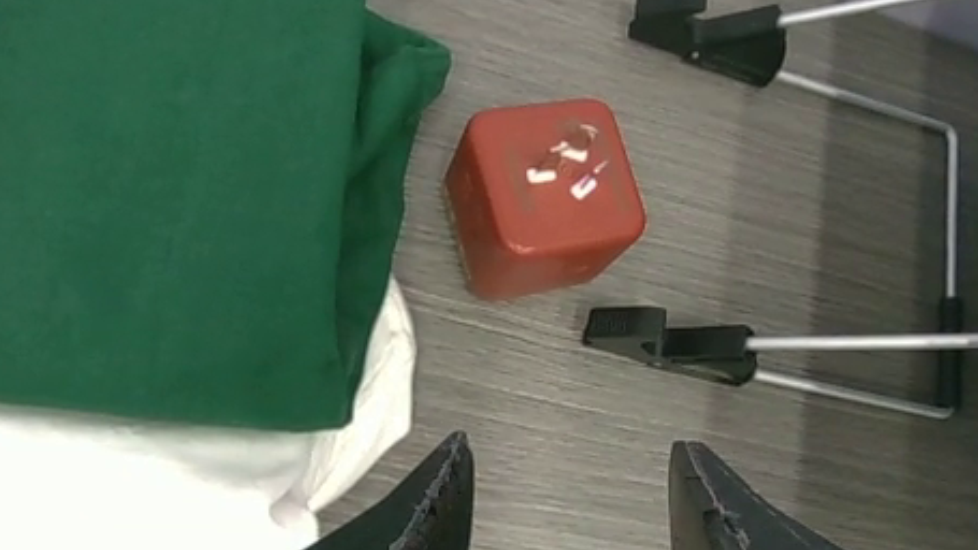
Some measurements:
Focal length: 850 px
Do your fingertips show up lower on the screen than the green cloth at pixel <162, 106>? Yes.
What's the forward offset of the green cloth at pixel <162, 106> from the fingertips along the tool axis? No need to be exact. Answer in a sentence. I'd say 155 millimetres.
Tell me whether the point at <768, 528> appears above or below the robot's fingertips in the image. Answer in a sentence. The point at <768, 528> appears below the robot's fingertips in the image.
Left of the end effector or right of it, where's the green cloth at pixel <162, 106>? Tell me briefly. Left, judging by the image.
